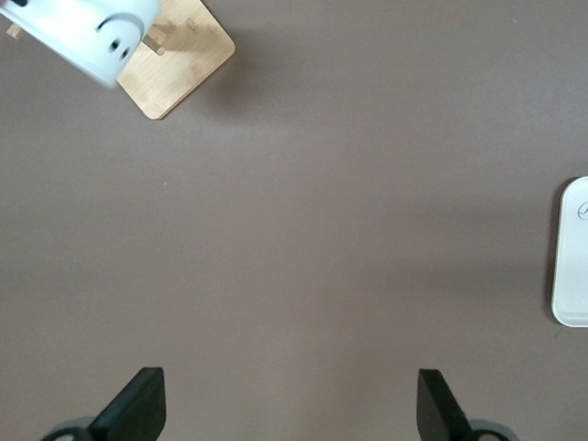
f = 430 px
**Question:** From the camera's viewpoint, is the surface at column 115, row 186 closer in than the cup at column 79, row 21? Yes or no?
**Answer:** no

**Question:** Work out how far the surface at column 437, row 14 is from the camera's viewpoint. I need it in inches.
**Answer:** approximately 22.4 inches

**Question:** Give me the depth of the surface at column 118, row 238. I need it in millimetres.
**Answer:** approximately 663 millimetres

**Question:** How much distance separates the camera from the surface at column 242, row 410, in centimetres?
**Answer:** approximately 68.5 centimetres

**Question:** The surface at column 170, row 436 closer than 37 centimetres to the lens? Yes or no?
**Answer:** no

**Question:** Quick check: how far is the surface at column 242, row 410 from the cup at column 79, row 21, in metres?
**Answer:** approximately 0.582 metres

